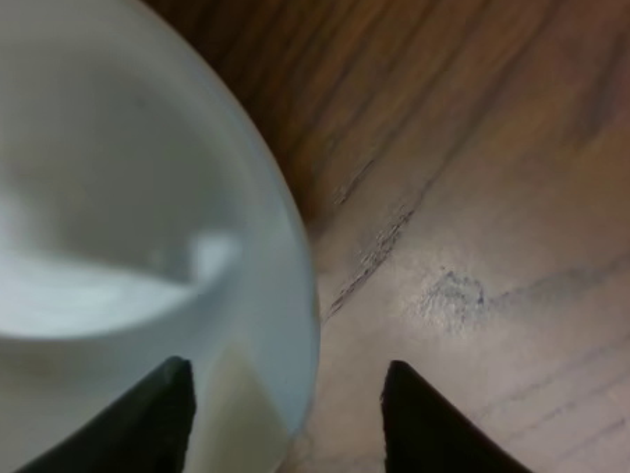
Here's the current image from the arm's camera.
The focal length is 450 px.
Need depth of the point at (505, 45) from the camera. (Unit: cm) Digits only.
10.0
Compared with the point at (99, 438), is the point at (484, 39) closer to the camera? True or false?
false
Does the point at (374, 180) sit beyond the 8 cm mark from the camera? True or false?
true
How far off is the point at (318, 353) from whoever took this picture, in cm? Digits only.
12.6
